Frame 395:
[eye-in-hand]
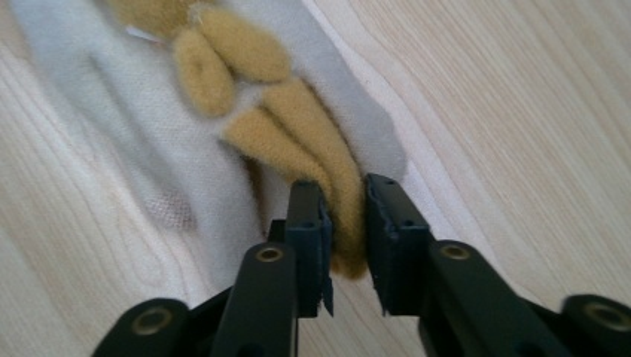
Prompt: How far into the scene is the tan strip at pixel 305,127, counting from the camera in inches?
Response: 3.5

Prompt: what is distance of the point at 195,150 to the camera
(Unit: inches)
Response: 3.9

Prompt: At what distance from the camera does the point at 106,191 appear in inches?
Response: 4.9

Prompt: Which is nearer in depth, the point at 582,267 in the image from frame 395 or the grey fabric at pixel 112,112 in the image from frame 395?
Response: grey fabric at pixel 112,112 in the image from frame 395

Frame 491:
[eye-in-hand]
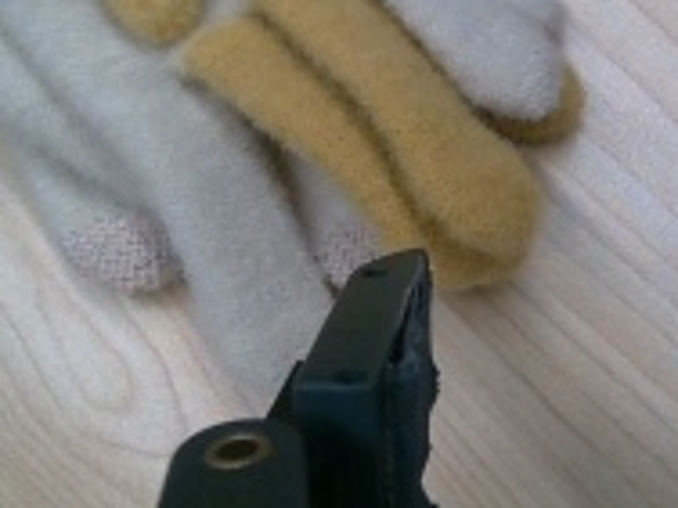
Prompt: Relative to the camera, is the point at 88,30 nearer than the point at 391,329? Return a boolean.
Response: false

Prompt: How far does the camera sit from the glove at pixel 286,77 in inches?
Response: 5.5

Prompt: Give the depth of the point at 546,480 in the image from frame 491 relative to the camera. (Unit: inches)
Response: 5.4

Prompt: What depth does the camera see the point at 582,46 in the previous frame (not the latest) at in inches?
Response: 6.7

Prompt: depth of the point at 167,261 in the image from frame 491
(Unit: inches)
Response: 6.4

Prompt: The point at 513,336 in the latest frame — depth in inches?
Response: 5.8

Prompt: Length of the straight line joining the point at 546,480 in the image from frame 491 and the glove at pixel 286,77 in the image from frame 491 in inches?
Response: 3.3

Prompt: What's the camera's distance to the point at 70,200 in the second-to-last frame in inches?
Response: 4.8

